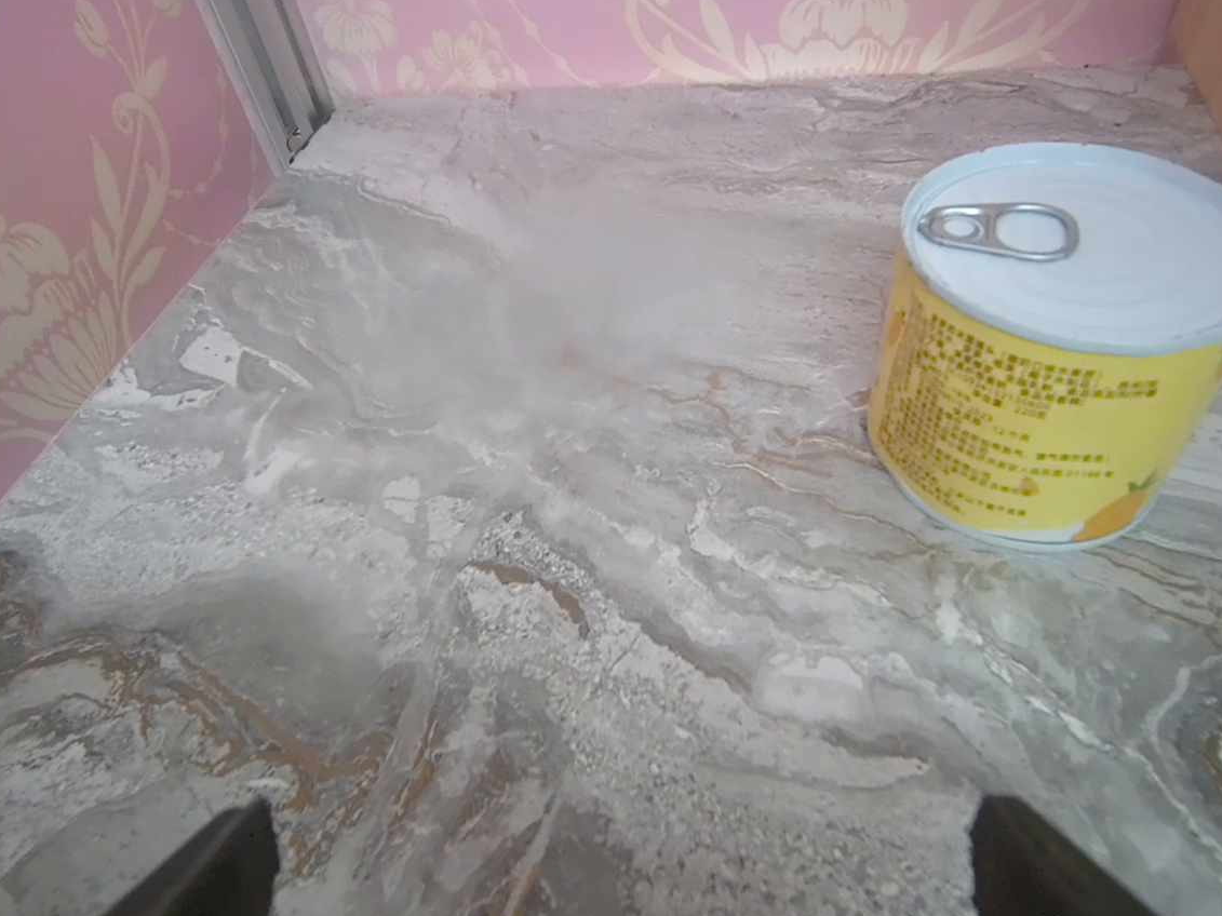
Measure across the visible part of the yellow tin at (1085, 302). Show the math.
Real span ≈ 9.3 cm
Edges: (1045, 546), (1112, 147)
Apparent span = √((1112 − 1045)² + (546 − 147)²) = 405 px
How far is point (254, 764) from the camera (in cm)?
16.6
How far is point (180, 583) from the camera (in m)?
0.201
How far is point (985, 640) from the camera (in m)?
0.167
